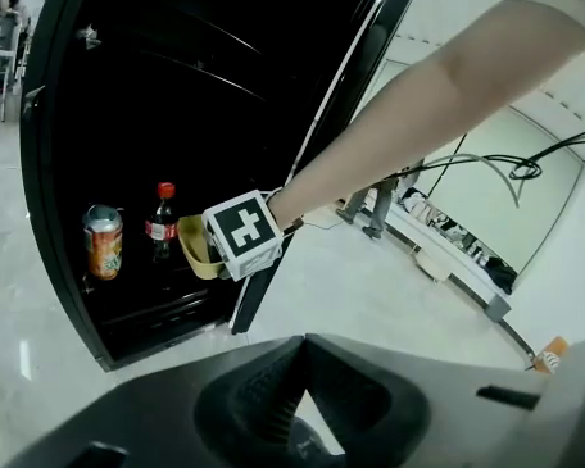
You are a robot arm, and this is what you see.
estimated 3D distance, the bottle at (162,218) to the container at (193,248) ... 9.2 centimetres
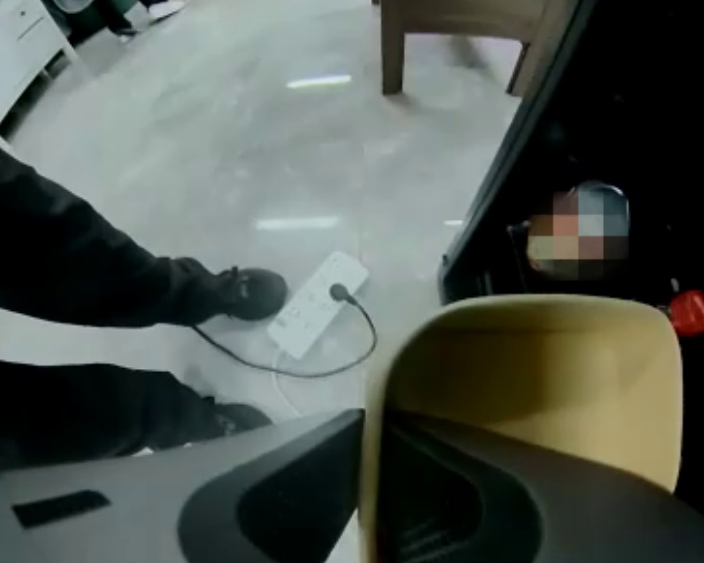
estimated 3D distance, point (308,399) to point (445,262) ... 36.6 centimetres
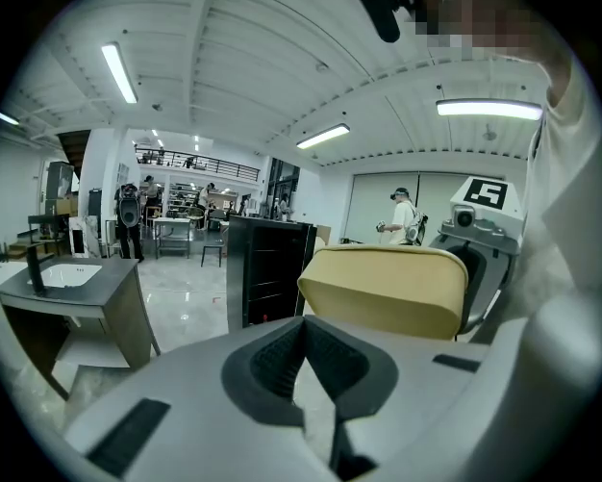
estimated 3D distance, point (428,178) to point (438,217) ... 93.0 centimetres
